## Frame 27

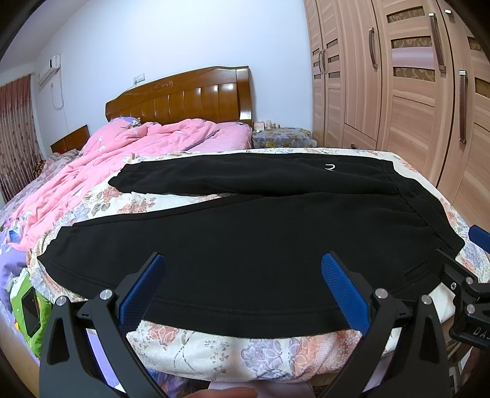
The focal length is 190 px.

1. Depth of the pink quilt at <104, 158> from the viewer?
972 millimeters.
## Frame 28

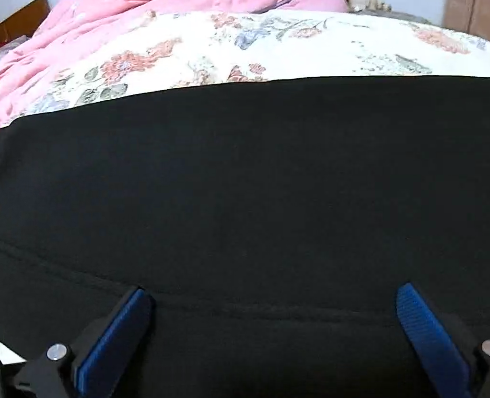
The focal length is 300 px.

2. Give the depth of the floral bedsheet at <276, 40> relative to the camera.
334 millimeters.
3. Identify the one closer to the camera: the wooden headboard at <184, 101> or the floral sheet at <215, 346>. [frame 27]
The floral sheet.
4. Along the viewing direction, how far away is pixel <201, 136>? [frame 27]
1209 millimeters.
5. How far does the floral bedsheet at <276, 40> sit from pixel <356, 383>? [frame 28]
365 millimeters.
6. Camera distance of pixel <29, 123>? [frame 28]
230 millimeters.
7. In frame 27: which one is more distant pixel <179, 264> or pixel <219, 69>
Pixel <219, 69>.
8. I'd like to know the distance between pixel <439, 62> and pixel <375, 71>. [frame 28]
114 millimeters.
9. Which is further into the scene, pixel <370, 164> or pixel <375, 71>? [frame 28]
Pixel <375, 71>.
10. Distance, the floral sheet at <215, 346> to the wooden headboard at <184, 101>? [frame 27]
1970 millimeters.
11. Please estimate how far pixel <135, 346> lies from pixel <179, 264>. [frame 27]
139 millimeters.
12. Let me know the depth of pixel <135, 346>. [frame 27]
151 millimeters.
